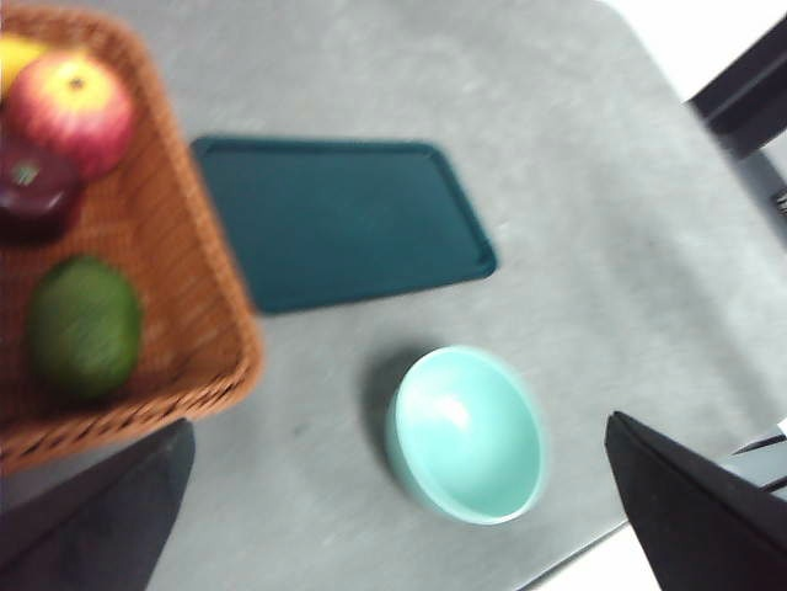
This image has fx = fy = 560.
Check: the brown wicker basket at pixel <203, 265> lies to the left of the end effector?
Answer: Yes.
Side of the avocado at pixel <84, 326> with respect to the end effector: left or right?
Answer: Left.
Would the hand remain short of the brown wicker basket at pixel <203, 265> following a 49 cm forward move along its axis?
Answer: No.
Along the line the hand is pointing, how far ahead of the fingertips does the avocado at pixel <84, 326> lie? Round it.
Answer: 16 cm.
